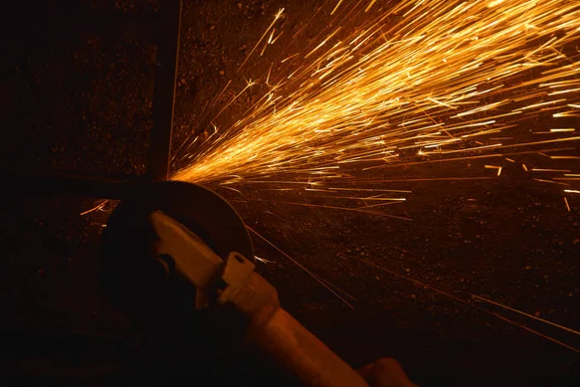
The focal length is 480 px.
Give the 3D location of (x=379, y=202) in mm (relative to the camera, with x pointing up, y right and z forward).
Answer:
(-51, 514, 2780)

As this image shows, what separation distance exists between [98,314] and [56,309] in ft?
0.76

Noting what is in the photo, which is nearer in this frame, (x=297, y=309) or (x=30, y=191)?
(x=30, y=191)

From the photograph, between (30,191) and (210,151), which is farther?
(210,151)

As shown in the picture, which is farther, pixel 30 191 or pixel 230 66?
pixel 230 66

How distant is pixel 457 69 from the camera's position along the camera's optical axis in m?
2.70

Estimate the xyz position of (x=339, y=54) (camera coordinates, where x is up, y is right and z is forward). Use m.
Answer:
(0.78, 0.28, 2.71)

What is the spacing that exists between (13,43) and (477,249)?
2781mm

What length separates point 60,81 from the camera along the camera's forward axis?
2614mm

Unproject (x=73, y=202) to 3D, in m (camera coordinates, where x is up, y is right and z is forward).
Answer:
(-0.05, -1.18, 2.63)

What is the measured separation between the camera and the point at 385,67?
2.70 meters

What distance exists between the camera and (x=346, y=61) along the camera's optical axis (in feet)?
8.91

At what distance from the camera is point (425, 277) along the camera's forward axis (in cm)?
279

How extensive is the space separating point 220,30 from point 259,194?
3.07 feet

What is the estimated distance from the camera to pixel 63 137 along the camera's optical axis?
262cm

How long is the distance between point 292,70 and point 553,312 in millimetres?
2063

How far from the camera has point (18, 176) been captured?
2211 millimetres

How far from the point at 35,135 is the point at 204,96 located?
937mm

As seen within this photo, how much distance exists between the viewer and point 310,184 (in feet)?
9.03

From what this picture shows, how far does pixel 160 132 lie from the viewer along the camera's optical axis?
2.23 metres

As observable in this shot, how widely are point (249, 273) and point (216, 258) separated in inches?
5.8
